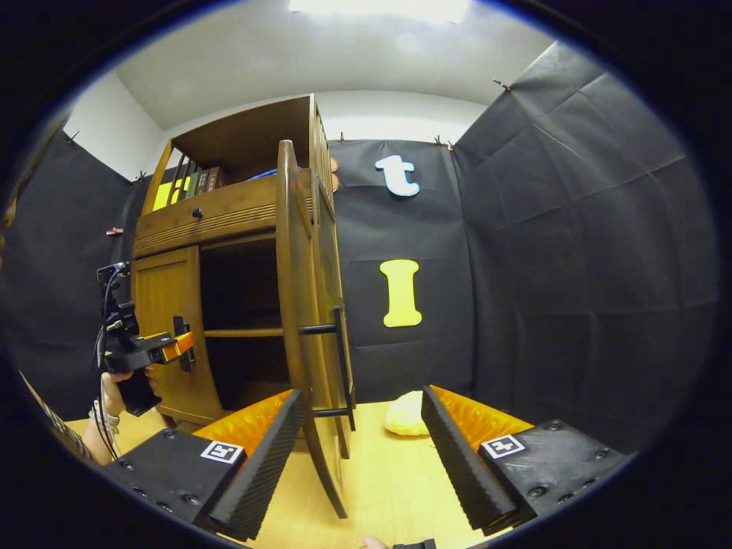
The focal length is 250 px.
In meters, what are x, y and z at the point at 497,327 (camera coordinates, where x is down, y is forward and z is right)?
(0.246, 0.893, 0.551)

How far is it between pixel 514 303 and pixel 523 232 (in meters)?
0.300

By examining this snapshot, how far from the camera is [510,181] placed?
76.2 centimetres

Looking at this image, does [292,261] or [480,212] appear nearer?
[292,261]

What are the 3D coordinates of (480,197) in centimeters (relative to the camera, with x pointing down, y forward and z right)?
(-39.6, 97.6, 52.3)

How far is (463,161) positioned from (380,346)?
110.6cm

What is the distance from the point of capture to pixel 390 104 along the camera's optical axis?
1.309 metres

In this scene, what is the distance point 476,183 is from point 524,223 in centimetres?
37.6

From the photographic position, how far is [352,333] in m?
0.981

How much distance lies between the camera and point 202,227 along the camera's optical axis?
463 millimetres

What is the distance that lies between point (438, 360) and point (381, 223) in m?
0.748

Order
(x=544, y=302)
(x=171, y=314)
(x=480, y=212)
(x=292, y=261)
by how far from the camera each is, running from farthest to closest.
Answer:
(x=480, y=212)
(x=544, y=302)
(x=171, y=314)
(x=292, y=261)

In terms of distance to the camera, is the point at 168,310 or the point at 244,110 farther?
the point at 244,110

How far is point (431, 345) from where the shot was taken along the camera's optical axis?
3.342 feet

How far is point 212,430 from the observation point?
0.075m

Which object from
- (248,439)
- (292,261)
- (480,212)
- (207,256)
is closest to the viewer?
(248,439)

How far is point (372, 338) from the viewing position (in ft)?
3.250

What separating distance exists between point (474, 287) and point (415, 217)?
45.7cm

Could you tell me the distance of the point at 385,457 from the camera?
0.419 m

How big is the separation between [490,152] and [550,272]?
63.8 centimetres

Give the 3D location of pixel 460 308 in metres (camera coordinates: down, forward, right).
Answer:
(0.174, 1.051, 0.433)

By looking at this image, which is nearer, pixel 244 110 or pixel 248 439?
pixel 248 439

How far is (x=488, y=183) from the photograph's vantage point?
35.54 inches
